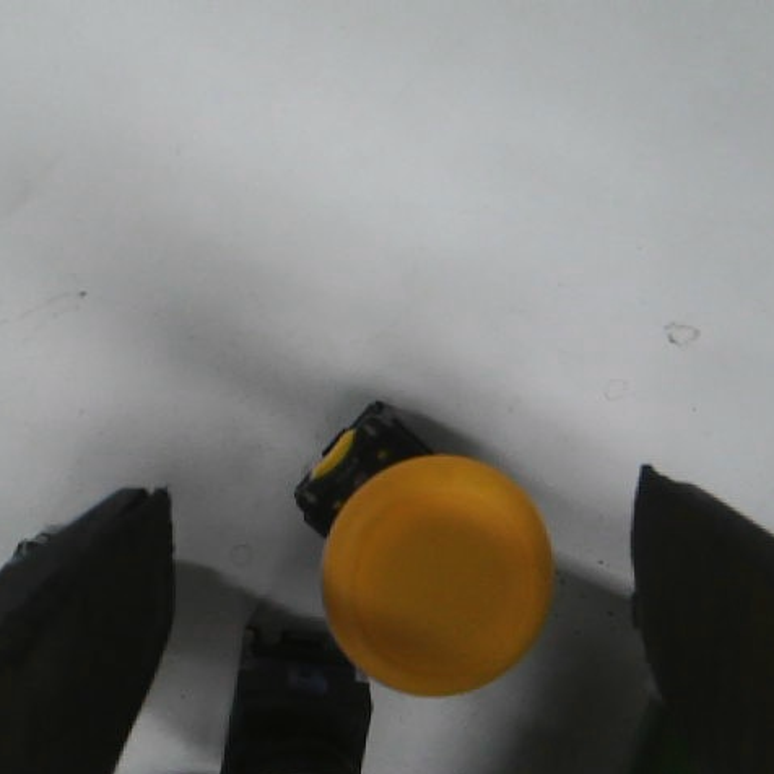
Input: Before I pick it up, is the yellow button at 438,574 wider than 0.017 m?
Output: yes
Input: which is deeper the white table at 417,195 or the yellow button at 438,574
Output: the white table
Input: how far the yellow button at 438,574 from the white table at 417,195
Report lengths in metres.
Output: 0.106 m
